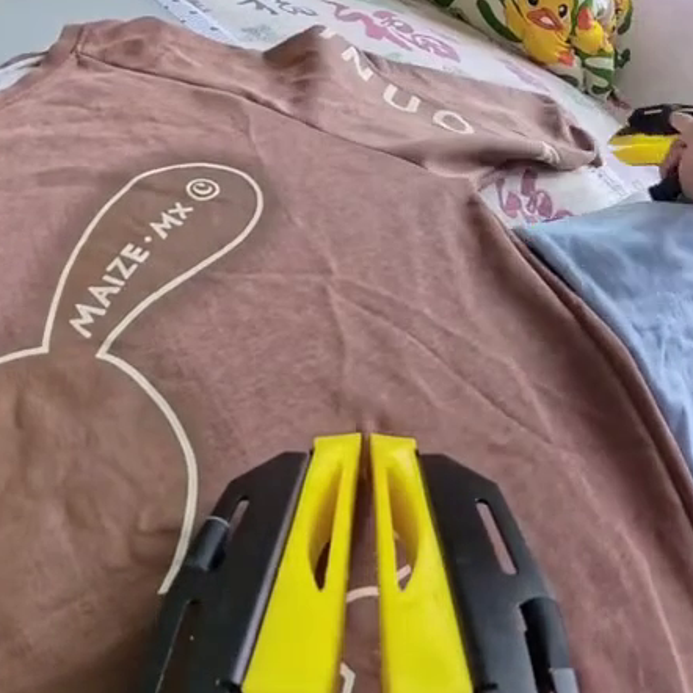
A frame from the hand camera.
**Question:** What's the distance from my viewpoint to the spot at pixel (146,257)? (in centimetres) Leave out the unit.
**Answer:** 17.3

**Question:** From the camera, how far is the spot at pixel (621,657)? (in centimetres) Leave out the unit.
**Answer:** 13.5

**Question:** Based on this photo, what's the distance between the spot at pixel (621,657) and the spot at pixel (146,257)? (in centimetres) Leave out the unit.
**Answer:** 26.8

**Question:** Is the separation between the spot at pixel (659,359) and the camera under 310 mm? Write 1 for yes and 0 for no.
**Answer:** 1

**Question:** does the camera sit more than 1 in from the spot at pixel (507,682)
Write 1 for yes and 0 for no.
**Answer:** 1

